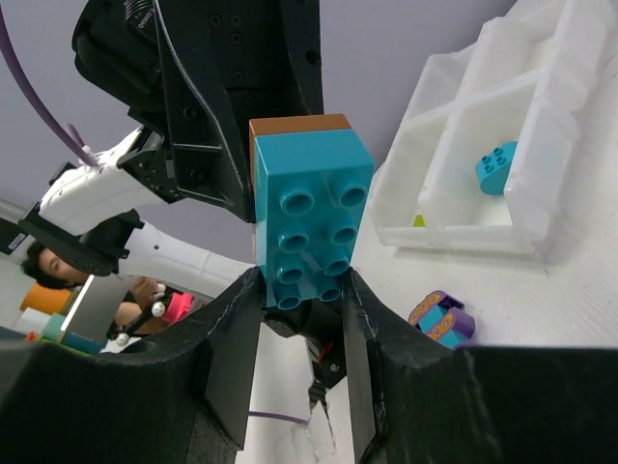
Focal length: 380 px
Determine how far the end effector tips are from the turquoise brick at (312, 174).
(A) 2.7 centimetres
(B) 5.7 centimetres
(B)
